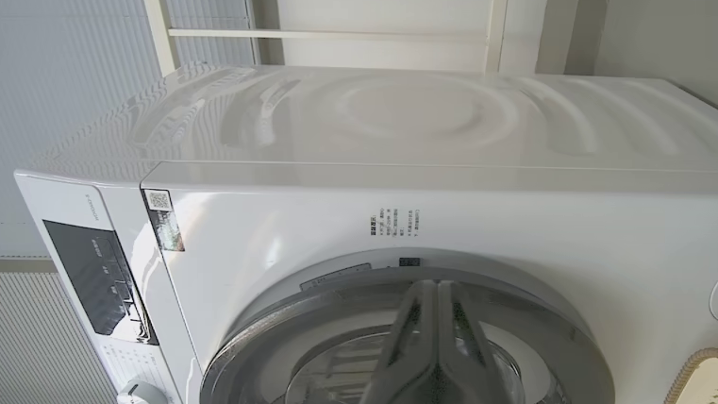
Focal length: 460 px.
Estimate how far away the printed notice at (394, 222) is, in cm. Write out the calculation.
Physical size ~ 4.5 cm
Opposite edges: (369, 222), (420, 222)
Size in pixels = 420 - 369 = 51 px
Distance = focal length * physical size / size in pixels = 460 * 4.5 / 51 = 40.6 cm
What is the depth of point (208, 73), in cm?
65.3
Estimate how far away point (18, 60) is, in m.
1.104
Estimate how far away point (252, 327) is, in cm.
41.3
